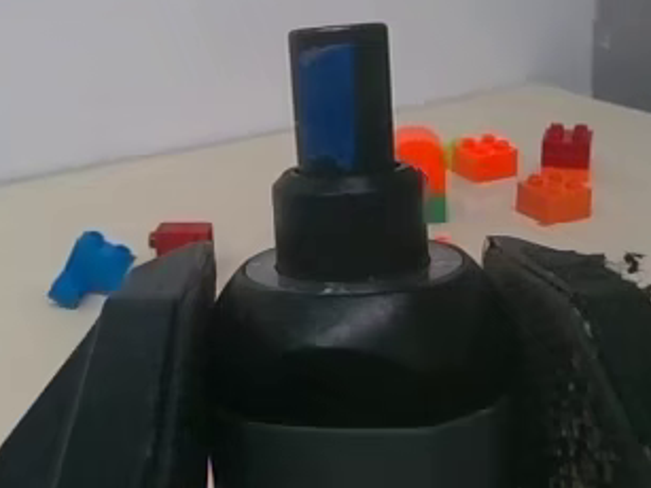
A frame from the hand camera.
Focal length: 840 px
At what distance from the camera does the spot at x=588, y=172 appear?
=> 23.3 inches.
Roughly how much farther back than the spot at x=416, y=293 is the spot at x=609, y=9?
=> Roughly 31.9 inches.
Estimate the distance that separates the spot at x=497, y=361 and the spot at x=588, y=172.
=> About 21.2 inches apart.
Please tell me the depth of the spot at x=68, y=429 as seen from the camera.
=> Its depth is about 2.6 inches.
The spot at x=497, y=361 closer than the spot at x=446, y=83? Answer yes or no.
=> yes
